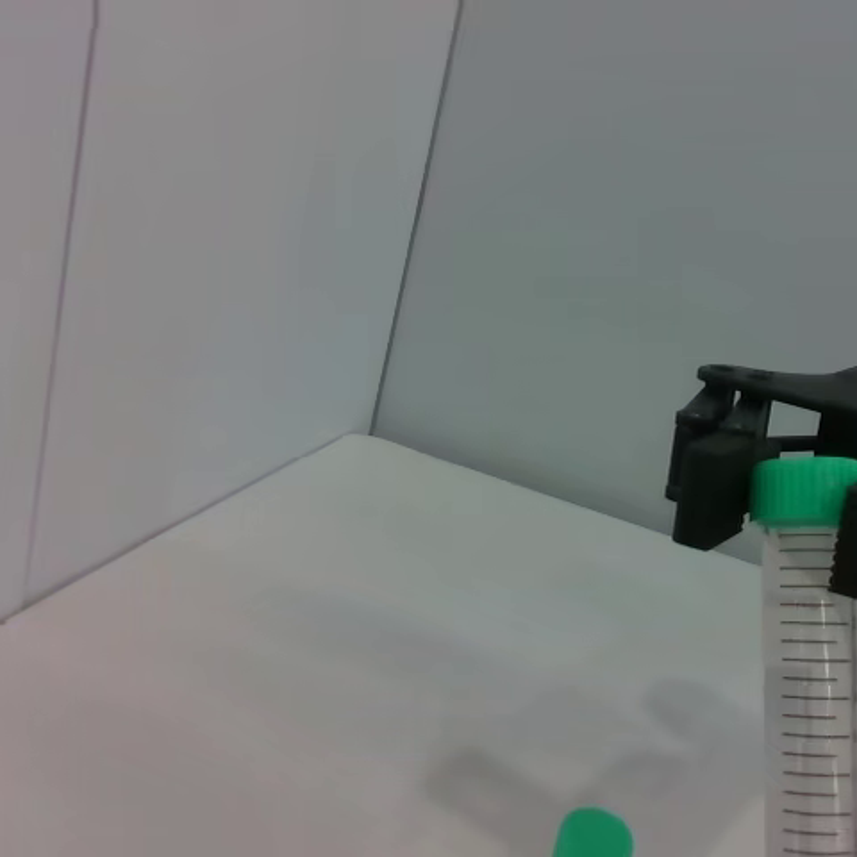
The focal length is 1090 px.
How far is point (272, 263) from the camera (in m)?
0.661
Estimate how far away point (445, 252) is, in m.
0.864
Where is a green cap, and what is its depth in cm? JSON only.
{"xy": [593, 831], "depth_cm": 29.9}
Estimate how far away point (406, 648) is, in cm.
59.4
